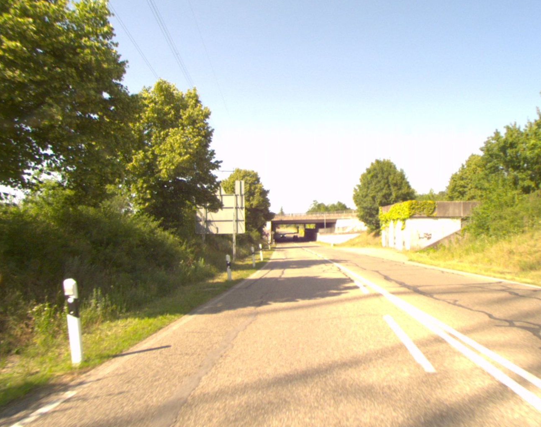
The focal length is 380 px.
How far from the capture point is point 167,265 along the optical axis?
15079 millimetres

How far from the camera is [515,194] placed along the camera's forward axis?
2058 cm

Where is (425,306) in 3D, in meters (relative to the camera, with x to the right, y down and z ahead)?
(3.50, 2.08, 8.07)

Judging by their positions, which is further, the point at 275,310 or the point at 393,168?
the point at 393,168

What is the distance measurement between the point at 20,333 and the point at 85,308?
1718mm

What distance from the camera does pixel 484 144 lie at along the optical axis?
25531mm

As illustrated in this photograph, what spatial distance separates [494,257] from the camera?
16327mm

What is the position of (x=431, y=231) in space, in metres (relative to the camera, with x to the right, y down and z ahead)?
(14.30, 1.56, 32.15)

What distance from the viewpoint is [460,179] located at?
4979 centimetres

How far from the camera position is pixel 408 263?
19.3m

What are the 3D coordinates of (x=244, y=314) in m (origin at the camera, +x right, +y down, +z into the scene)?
(-0.53, 2.25, 8.39)

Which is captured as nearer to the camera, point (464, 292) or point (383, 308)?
point (383, 308)

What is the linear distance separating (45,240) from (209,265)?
9357mm

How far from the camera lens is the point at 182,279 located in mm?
13250

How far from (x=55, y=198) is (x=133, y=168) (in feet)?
15.1

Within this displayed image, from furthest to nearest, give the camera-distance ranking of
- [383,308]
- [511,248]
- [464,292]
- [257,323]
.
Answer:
[511,248] → [464,292] → [383,308] → [257,323]

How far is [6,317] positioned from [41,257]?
2.53 meters

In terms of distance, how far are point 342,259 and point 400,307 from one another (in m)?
16.2

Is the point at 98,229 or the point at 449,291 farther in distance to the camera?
the point at 98,229

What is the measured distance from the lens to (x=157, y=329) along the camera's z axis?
24.1 feet

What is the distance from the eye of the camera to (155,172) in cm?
1655

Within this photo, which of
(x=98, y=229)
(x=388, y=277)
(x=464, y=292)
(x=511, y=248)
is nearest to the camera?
(x=464, y=292)

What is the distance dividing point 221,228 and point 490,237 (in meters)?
16.8
